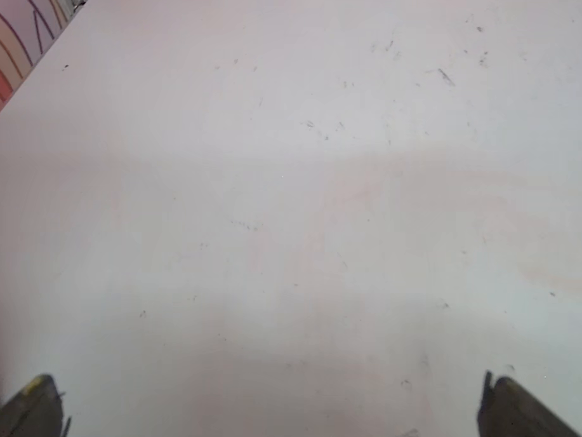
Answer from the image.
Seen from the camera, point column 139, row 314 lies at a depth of 189 mm.
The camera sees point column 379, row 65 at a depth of 261 mm.
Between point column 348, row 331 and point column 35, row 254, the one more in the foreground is point column 348, row 331.
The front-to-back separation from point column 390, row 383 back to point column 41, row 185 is 77 mm.
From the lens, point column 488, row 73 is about 249 mm away.
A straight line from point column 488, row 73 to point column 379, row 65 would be 62 mm long.
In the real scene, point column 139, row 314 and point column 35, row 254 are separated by 73 mm, point to point.
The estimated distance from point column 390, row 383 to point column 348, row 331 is 23 mm.
